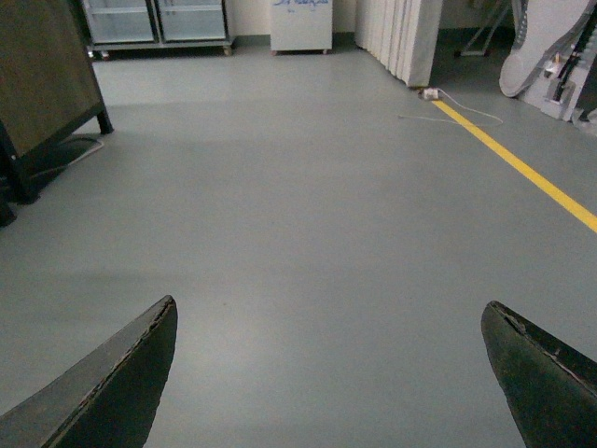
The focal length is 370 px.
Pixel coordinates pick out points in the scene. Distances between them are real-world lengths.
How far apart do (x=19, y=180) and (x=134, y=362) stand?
53.75 inches

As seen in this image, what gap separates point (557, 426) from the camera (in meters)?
0.074

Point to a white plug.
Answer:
[429, 94]

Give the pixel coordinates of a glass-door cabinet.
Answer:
(153, 21)

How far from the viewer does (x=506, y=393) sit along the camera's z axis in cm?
9.0

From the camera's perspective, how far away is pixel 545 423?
7.8 centimetres

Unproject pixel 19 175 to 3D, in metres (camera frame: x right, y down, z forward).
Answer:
(-0.865, -0.162, 1.136)

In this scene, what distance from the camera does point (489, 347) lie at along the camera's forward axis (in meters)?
0.096

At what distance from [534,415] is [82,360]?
0.095 metres

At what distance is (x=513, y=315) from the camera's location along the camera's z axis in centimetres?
8.8

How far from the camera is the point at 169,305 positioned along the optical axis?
0.305 ft

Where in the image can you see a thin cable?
[473,110]

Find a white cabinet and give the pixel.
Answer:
[301, 25]

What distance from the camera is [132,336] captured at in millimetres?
80

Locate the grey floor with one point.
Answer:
(299, 233)

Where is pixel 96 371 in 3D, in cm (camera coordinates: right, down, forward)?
(-3.8, 2.7, 7.0)

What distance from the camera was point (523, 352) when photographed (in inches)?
3.25
